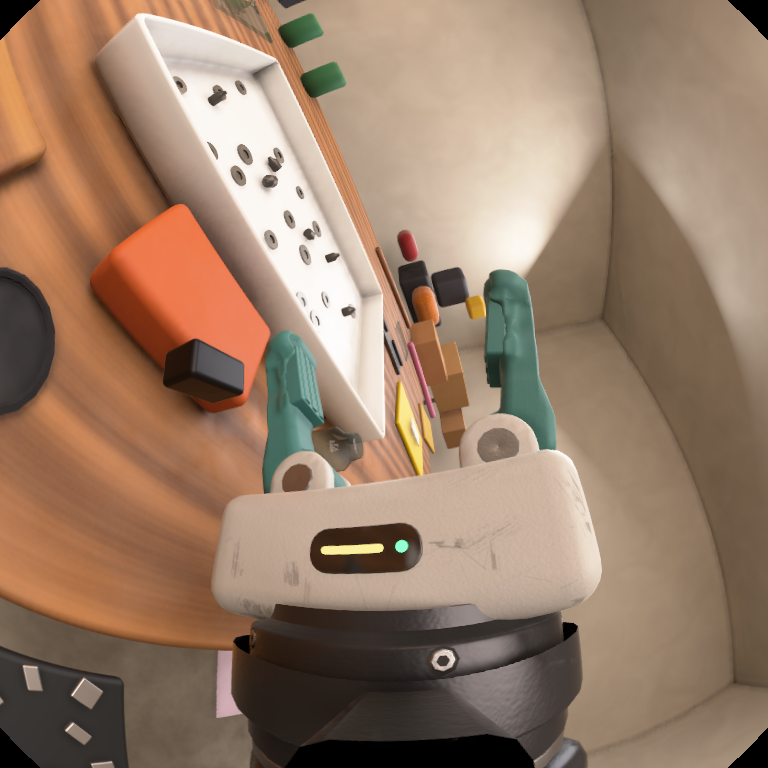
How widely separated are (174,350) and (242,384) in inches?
1.44

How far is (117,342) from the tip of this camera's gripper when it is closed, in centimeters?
15.8

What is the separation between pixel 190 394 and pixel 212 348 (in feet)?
0.084

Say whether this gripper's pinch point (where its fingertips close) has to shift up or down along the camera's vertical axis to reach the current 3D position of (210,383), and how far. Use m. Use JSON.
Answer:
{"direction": "down", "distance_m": 0.025}

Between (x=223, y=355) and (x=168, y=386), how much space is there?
2.9 centimetres

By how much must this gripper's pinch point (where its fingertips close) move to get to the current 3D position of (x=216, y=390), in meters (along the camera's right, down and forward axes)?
(-0.078, 0.028, 0.005)

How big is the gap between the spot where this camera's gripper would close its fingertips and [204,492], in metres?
0.167

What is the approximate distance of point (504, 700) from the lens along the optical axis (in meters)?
0.020

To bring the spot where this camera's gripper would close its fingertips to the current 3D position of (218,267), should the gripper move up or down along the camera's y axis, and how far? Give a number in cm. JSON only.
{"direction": "up", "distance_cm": 5.4}

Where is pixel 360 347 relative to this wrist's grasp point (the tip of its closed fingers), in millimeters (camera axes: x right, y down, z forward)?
(-47, -42, 449)

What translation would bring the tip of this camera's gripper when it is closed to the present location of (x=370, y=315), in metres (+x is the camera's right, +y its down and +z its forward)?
(-0.031, -0.115, 0.506)

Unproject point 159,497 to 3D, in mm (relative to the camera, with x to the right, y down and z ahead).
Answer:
(-131, 66, 140)

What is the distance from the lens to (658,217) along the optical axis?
4.574 ft

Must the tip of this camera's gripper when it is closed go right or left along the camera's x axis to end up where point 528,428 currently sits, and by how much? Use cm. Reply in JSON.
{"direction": "right", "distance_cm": 2.9}

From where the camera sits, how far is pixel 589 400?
237.7cm

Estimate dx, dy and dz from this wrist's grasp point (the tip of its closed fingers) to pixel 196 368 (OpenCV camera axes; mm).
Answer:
(-79, 19, -11)

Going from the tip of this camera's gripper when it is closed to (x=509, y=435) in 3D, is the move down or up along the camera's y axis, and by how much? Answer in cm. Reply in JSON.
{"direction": "down", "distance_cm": 3.7}

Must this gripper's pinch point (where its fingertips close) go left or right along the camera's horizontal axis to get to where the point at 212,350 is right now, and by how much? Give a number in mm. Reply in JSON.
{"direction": "left", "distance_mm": 78}

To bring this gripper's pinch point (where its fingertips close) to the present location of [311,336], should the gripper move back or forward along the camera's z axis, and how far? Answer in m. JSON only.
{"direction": "forward", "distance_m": 0.166}

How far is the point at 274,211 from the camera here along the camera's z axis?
344 millimetres
